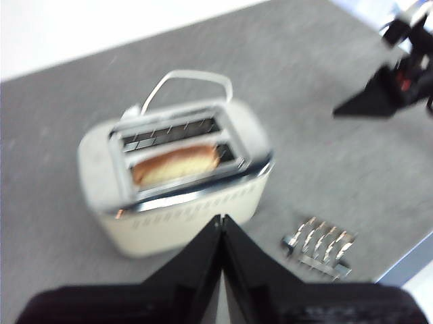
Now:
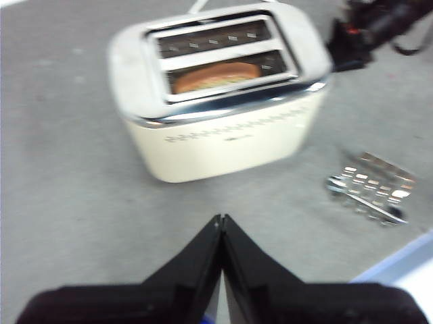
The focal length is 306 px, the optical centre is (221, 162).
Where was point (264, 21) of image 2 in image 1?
[214, 114]
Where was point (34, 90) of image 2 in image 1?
[1, 172]
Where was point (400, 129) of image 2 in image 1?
[340, 189]
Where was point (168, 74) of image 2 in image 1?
[132, 169]
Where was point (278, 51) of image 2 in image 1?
[227, 142]
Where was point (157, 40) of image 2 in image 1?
[122, 136]
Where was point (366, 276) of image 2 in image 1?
out of view
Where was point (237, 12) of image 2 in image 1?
[191, 108]
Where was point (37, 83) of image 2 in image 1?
[3, 165]
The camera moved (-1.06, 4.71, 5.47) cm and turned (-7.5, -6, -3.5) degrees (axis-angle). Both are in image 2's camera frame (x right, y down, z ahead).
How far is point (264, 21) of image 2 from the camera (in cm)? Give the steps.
Same point in image 1: (214, 114)
Lens distortion: small
Without the rotation = (214, 114) rotated by (7.5, 6, 3.5) degrees = (251, 72)
Disparity in y = 72 − 21 = 51 px
Pixels from centre = 72 − 162 = -90 px
Depth = (focal length × move down − pixels from centre × move ahead) ÷ disparity = (306 × 4.71 − (-90) × 5.47) ÷ 51 = (1441.26 − (-492.3)) ÷ 51 = 1933.56 ÷ 51 = 37.9 cm
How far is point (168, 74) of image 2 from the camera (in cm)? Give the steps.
Same point in image 1: (132, 169)
Lens distortion: small
Without the rotation = (132, 169) rotated by (7.5, 6, 3.5) degrees = (166, 125)
Disparity in y = 125 − 74 = 51 px
Pixels from centre = 125 − 162 = -37 px
Depth = (focal length × move down − pixels from centre × move ahead) ÷ disparity = (306 × 4.71 − (-37) × 5.47) ÷ 51 = (1441.26 − (-202.39)) ÷ 51 = 1643.65 ÷ 51 = 32.2 cm
